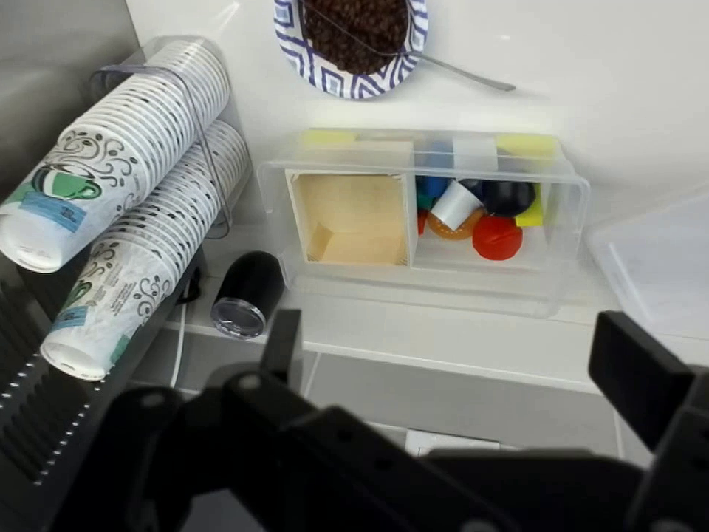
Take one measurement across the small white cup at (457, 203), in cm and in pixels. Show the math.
Physical span ≈ 4.6 cm
Edges: (442, 222), (469, 190)
Apparent span = sqrt((469 - 442)^2 + (222 - 190)^2) = 42 px
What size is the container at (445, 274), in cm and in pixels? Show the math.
Physical span ≈ 34.5 cm
Edges: (262, 198), (581, 230)
Apparent span = sqrt((581 - 262)^2 + (230 - 198)^2) = 321 px
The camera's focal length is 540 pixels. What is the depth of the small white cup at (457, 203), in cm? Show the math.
Distance = focal length * physical span / apparent span = 540 * 4.6 / 42 = 59.1 cm
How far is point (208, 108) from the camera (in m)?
0.587
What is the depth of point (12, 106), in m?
0.487
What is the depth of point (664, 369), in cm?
12.6
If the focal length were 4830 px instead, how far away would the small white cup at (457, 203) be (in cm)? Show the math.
Distance = focal length * physical span / apparent span = 4830 * 4.6 / 42 = 529.0 cm
